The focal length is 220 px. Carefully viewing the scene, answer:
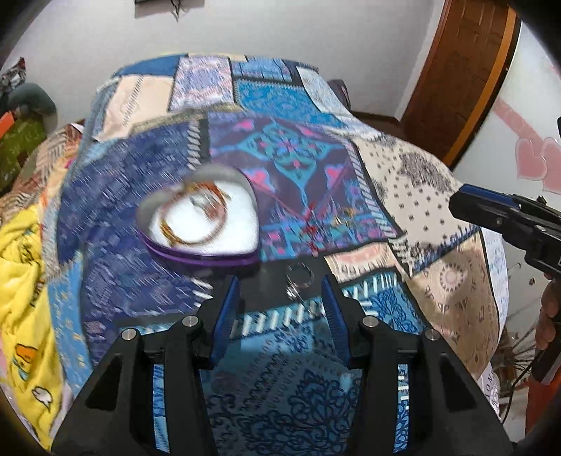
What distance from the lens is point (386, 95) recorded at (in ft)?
5.22

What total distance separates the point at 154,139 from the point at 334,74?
1638 mm

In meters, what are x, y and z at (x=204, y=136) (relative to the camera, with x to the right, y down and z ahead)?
(-0.091, -0.106, 0.230)

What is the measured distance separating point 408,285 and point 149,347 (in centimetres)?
21.5

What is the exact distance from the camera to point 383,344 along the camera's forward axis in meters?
0.06

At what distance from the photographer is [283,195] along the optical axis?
219 mm

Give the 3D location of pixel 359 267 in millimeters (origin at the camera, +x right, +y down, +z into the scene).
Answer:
(72, 37, 186)

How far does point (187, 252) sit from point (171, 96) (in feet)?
1.68

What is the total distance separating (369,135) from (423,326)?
363 millimetres

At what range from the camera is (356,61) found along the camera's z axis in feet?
4.09

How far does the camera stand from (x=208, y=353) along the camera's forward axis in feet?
0.21

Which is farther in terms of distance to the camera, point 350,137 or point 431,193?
point 350,137

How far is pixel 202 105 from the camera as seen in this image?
42.7cm

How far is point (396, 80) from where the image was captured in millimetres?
1456

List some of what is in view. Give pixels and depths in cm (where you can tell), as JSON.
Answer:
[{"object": "patchwork bedspread", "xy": [287, 147], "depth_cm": 24.2}, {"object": "purple heart-shaped jewelry box", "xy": [202, 228], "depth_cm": 15.2}, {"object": "wooden door", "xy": [456, 70]}, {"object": "yellow blanket", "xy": [25, 280]}]

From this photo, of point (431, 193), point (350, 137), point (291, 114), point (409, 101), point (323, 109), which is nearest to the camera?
point (431, 193)

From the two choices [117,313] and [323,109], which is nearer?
[117,313]

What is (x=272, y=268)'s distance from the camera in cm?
17.0
